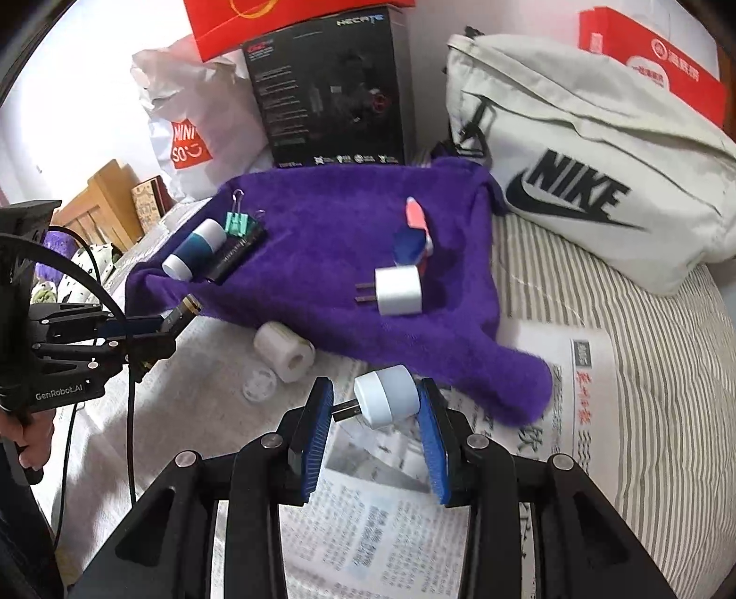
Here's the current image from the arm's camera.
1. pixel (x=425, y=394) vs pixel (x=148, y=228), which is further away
Pixel (x=148, y=228).
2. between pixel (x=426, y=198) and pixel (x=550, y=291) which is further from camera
Pixel (x=426, y=198).
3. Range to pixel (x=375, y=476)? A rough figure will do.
Approx. 0.14 m.
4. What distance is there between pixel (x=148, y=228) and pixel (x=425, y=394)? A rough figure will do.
Approx. 0.98 m.
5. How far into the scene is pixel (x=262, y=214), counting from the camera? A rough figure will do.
Approx. 0.33 m.
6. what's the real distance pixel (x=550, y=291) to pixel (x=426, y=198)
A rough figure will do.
Approx. 0.16 m.
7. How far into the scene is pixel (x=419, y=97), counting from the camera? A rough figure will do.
Approx. 0.36 m.
